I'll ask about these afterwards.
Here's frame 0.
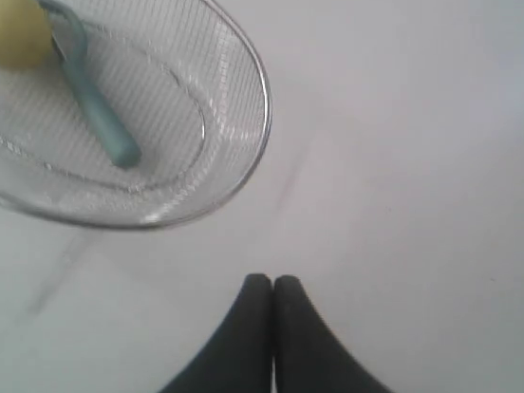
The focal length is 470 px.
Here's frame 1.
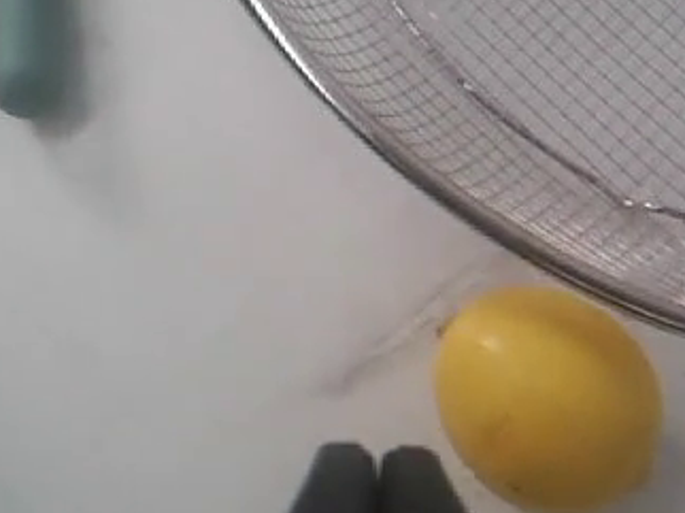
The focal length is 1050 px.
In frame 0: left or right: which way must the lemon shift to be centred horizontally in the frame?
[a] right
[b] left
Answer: a
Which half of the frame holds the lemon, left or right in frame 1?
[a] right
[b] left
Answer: a
